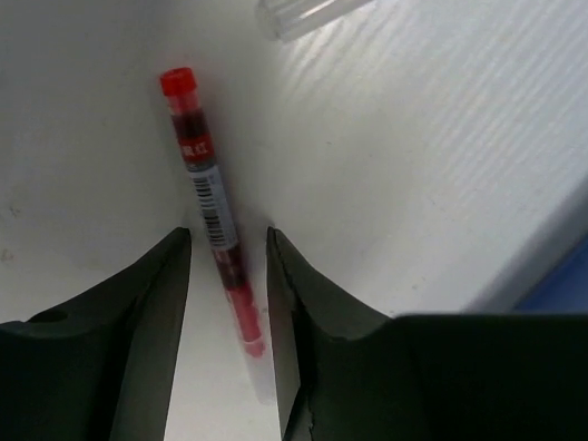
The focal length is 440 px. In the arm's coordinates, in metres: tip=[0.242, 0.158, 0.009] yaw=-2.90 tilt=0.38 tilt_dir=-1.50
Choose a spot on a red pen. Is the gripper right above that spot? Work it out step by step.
Red pen: pixel (204, 176)
Spot straight below the gripper: (226, 238)
Error right in the picture ≈ -0.006 m
Error up in the picture ≈ 0.026 m
Picture right, in the arm's axes = (cos(yaw), sin(yaw)) = (cos(-2.90), sin(-2.90)) = (-0.971, -0.239)
Picture up, in the arm's axes = (-sin(yaw), cos(yaw)) = (0.239, -0.971)
Move = error right · picture right + error up · picture up = -0.006 · (-0.971, -0.239) + 0.026 · (0.239, -0.971) = (0.012, -0.024) m
New position = tip + move = (0.242, 0.158) + (0.012, -0.024) = (0.254, 0.134) m
Length of the move = √(0.012² + (-0.024)²) = 0.027 m
Lined up (within 0.02 m)? 0.027 ≥ 0.02, so no
